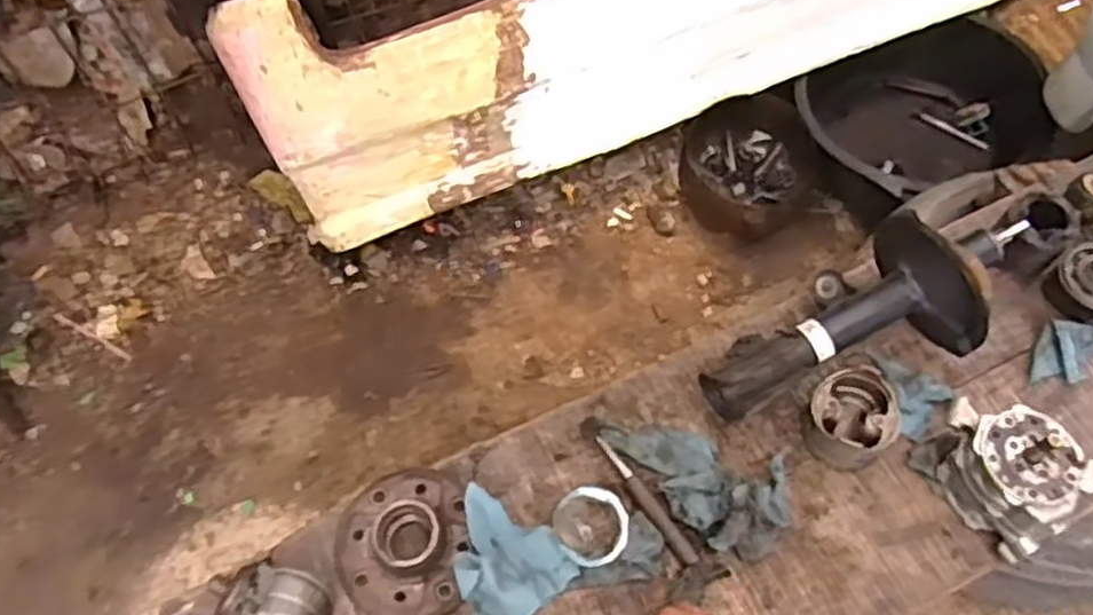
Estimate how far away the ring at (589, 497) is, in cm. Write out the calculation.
Opposite edges: (591, 485), (591, 569)
Actual size ≈ 8.3 cm
Size in the image = 569 − 485 = 84 px
Focal length ≈ 870 px
Depth = focal length × actual size ÷ size in the image = 870 × 8.3 ÷ 84 = 86.0 cm
